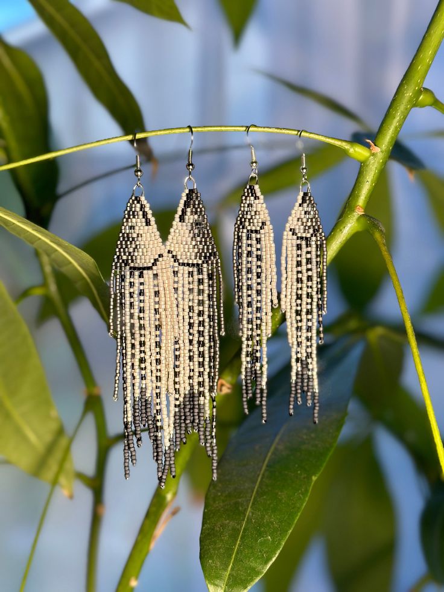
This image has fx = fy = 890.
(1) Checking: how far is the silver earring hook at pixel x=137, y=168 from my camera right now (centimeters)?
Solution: 33.8cm
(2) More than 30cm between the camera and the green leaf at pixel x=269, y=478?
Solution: Yes
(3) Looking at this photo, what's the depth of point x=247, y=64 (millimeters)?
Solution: 469mm
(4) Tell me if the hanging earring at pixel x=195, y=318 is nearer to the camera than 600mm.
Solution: Yes
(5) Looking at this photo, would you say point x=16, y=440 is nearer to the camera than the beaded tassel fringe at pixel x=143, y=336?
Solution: No
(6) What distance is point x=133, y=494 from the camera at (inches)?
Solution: 18.3in
